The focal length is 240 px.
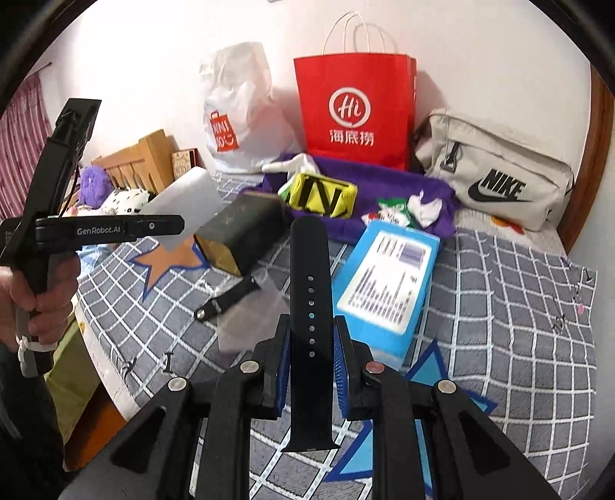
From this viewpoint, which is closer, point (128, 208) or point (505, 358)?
point (505, 358)

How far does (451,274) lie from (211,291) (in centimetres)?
32.9

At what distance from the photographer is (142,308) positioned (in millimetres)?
285

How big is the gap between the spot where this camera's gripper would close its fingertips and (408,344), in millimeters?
96

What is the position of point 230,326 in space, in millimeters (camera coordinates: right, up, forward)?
(-97, -76, 261)

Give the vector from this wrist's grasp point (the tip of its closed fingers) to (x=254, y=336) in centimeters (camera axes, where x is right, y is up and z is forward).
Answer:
(-6.6, -4.7, 12.1)

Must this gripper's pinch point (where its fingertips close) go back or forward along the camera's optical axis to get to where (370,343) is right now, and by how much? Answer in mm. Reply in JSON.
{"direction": "forward", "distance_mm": 48}

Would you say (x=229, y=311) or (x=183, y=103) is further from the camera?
(x=183, y=103)

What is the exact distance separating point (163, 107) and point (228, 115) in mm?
645

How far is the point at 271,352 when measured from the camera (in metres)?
0.085

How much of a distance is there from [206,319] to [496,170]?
52.6 cm

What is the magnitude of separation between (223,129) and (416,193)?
0.434m

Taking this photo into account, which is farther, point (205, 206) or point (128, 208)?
point (128, 208)

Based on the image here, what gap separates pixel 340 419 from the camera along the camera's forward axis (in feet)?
0.589

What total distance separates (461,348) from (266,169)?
0.435 metres

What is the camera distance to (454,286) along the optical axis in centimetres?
26.8

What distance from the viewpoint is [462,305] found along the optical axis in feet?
0.806

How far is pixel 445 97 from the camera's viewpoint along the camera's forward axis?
0.369 meters

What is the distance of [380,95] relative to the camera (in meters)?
0.345

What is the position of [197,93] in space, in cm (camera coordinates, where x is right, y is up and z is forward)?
(-41.0, 59.8, 60.9)

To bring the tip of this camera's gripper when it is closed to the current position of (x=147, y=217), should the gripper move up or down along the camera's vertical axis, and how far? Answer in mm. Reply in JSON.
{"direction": "up", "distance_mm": 74}

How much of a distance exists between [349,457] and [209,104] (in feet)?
2.111

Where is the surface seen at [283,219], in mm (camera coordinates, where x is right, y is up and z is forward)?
(-44, 64, 355)

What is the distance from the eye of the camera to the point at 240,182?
0.520 metres

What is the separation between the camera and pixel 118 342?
0.240 m

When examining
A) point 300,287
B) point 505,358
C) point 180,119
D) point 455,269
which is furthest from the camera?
point 180,119

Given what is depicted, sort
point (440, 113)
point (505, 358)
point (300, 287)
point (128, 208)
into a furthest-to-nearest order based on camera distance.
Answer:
point (128, 208)
point (440, 113)
point (505, 358)
point (300, 287)
